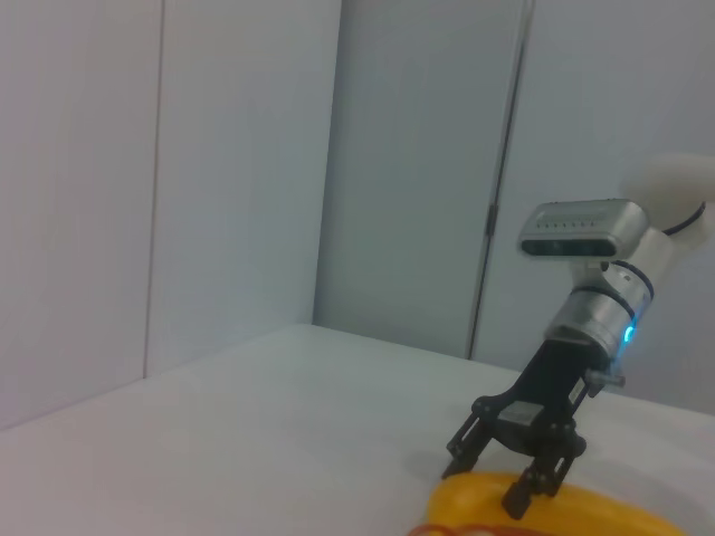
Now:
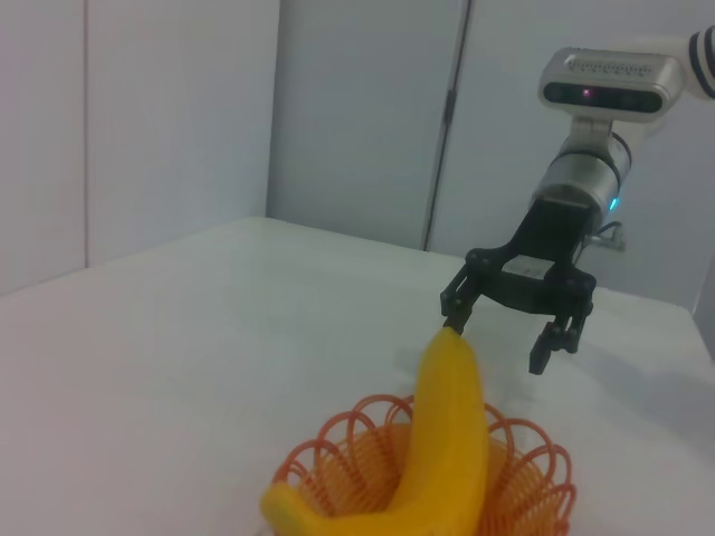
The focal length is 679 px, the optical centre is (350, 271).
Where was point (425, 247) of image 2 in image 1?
[469, 353]
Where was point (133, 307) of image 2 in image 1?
[188, 418]
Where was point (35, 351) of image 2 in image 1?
[96, 464]
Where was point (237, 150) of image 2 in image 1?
[287, 260]
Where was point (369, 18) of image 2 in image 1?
[413, 139]
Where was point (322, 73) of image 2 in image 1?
[368, 188]
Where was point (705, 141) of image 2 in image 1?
out of view
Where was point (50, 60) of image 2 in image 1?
[124, 189]
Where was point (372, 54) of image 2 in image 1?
[416, 171]
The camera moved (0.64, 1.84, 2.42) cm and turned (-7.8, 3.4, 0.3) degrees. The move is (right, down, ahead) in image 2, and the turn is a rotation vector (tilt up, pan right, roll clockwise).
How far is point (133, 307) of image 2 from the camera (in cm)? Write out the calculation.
Same point in image 1: (188, 418)
Lens distortion: small
With the camera's turn undone = (188, 418) rotated by (7.8, -3.4, -0.3) degrees = (149, 326)
Disparity in y = 326 - 307 = 19 px
Pixels from centre = 326 - 271 = 55 px
Depth = (focal length × move down - pixels from centre × move ahead) / disparity = (679 × 1.84 - 55 × 2.42) / 19 = (1249.36 - 133.1) / 19 = 1116.26 / 19 = 58.8 cm
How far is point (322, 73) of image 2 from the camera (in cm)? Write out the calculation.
Same point in image 1: (368, 188)
Lens distortion: small
With the camera's turn undone = (368, 188) rotated by (7.8, -3.4, -0.3) degrees = (327, 92)
Disparity in y = 92 - 73 = 19 px
Pixels from centre = 92 - 271 = -179 px
Depth = (focal length × move down - pixels from centre × move ahead) / disparity = (679 × 1.84 - (-179) × 2.42) / 19 = (1249.36 - (-433.18)) / 19 = 1682.54 / 19 = 88.6 cm
